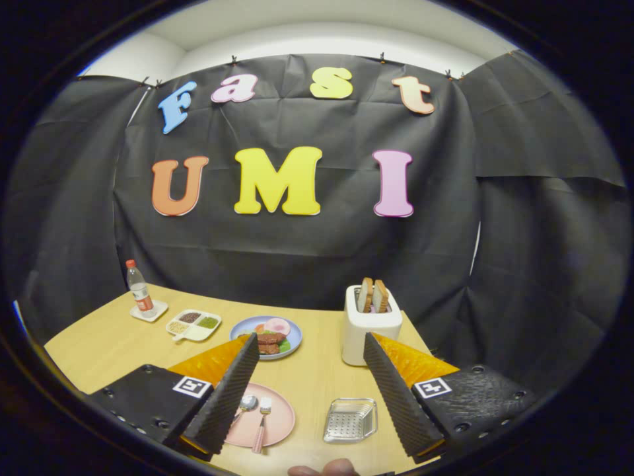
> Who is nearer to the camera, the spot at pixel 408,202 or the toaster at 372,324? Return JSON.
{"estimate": "toaster at 372,324"}
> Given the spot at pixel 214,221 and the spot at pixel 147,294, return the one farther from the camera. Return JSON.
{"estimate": "spot at pixel 214,221"}
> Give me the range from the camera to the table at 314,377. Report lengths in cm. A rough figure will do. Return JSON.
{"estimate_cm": 37}
